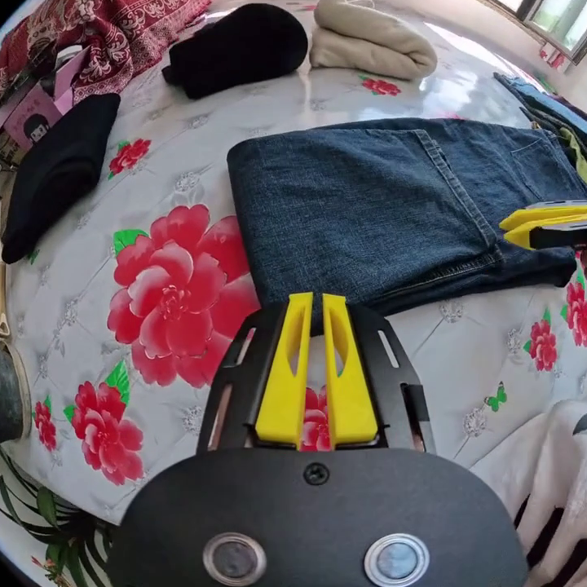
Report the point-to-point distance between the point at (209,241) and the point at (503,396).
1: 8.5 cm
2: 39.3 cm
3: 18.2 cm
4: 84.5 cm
2
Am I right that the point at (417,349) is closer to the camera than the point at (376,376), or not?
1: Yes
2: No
2
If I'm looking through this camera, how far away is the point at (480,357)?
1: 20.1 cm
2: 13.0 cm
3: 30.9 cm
1
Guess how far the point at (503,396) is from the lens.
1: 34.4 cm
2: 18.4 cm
2
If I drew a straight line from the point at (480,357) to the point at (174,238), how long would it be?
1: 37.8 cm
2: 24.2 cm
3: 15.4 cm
1
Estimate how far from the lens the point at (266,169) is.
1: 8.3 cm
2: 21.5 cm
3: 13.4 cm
2
